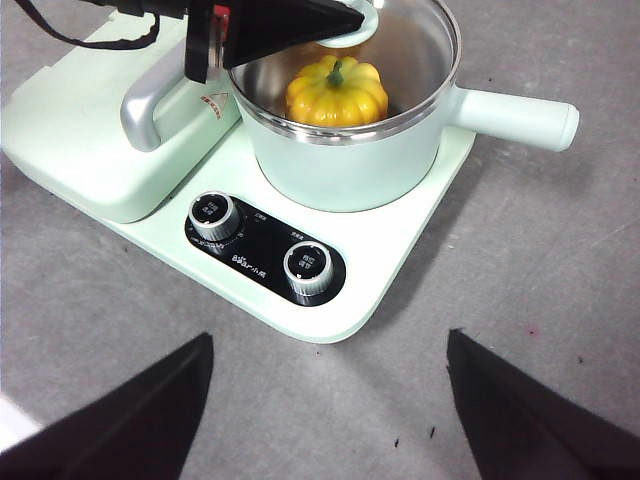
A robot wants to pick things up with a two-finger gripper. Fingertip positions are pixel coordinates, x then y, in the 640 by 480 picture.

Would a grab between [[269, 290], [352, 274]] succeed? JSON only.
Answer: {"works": true}

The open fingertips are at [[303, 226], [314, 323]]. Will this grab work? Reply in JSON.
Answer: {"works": false, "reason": "blocked"}

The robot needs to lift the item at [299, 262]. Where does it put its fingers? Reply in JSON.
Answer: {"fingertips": [[262, 262], [360, 279]]}

